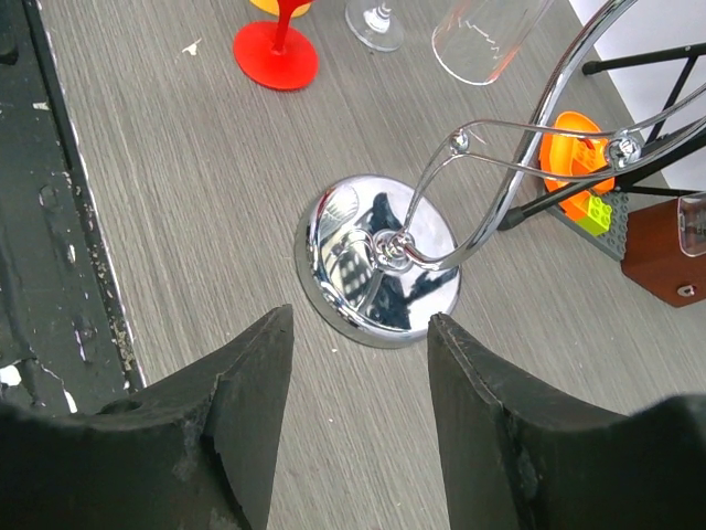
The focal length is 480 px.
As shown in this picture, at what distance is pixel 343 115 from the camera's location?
441mm

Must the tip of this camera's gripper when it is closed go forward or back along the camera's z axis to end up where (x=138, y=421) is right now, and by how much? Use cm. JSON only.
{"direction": "back", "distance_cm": 8.7}

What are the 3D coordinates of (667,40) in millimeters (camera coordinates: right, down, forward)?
(439, -313, 646)

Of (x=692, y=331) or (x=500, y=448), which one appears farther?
(x=692, y=331)

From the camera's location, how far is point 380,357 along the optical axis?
0.370 meters

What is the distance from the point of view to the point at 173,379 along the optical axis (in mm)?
92

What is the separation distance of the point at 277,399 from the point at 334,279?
0.766 feet

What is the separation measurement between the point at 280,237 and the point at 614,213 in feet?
1.351

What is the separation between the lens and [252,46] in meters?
0.419

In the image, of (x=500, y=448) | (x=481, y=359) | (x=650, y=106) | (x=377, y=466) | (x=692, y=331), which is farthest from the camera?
(x=650, y=106)

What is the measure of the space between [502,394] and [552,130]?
19.0 centimetres

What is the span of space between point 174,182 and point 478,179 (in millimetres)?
297

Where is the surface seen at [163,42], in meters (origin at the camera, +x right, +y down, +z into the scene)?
(-0.152, -0.179, 0.385)

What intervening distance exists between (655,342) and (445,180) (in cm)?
31.0

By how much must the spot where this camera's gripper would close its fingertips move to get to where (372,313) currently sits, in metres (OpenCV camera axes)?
(0.013, 0.019, 0.210)

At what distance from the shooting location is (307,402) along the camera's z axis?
1.094ft

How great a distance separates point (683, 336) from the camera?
21.73 inches

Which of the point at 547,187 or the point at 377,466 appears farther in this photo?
the point at 547,187

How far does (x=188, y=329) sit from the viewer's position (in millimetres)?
317

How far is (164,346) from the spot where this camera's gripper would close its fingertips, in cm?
20.2

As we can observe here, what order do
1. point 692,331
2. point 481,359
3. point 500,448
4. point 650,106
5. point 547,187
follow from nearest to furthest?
point 500,448 < point 481,359 < point 547,187 < point 692,331 < point 650,106

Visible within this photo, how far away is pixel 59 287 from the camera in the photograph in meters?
0.292

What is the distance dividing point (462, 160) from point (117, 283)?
0.343 meters

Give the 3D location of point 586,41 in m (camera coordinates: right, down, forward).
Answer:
(0.113, -0.108, 0.226)

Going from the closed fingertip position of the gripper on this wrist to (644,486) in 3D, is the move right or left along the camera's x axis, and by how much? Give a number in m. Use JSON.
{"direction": "right", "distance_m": 0.023}

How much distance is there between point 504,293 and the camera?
1.480 feet

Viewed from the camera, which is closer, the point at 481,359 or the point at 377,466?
the point at 481,359
